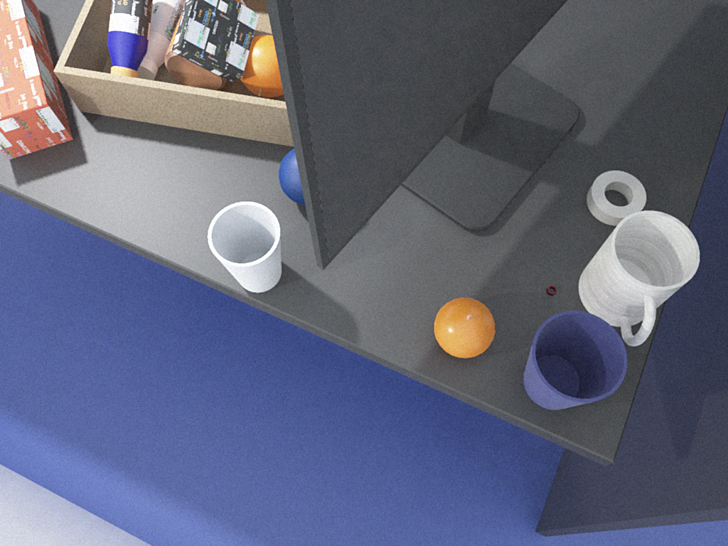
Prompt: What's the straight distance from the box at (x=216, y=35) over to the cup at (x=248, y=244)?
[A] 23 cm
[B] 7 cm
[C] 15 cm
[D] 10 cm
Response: [A] 23 cm

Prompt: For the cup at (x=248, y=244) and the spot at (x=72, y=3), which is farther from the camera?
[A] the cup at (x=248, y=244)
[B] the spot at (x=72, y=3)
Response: [B] the spot at (x=72, y=3)

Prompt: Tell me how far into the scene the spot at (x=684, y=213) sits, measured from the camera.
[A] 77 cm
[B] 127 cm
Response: [A] 77 cm

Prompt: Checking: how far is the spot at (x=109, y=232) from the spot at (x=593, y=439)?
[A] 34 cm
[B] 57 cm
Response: [B] 57 cm

